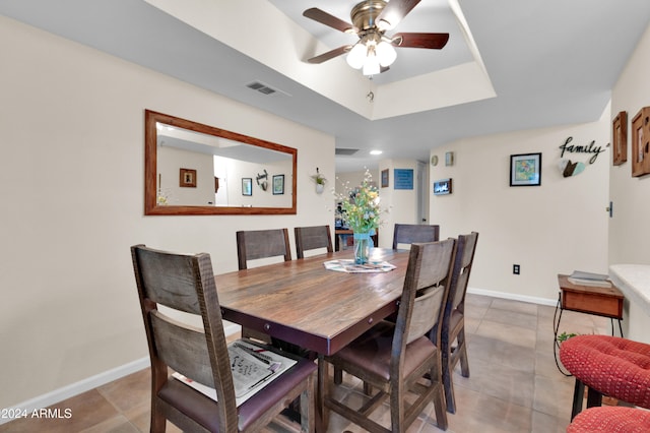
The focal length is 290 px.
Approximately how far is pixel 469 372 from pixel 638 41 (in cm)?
236

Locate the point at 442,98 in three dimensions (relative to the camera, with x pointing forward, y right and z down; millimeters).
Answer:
(2918, 1165, -1175)

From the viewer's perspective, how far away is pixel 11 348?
1.62 metres

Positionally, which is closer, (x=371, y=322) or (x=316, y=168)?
(x=371, y=322)

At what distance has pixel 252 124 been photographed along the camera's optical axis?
2.94 metres

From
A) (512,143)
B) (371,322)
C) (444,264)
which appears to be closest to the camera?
(371,322)

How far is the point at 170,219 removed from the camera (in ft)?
7.59

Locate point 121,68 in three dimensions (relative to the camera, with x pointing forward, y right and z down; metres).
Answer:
(2.02, -1.40, -1.02)

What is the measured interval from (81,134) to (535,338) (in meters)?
3.83

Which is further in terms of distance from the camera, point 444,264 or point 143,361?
point 143,361

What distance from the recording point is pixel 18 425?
5.16 feet

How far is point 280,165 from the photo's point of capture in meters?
3.31

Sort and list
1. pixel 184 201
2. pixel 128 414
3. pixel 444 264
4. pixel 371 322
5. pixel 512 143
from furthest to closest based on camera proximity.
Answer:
pixel 512 143
pixel 184 201
pixel 128 414
pixel 444 264
pixel 371 322

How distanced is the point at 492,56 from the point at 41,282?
127 inches

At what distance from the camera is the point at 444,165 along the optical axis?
445cm

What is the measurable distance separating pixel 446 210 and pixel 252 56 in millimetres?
3468

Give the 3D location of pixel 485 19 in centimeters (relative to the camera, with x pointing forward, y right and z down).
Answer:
(167, 91, -111)

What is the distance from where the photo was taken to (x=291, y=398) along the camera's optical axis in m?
1.05

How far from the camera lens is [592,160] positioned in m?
3.31

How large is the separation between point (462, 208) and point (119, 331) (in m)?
4.11

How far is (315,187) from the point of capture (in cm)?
377

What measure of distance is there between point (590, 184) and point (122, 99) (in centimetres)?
462
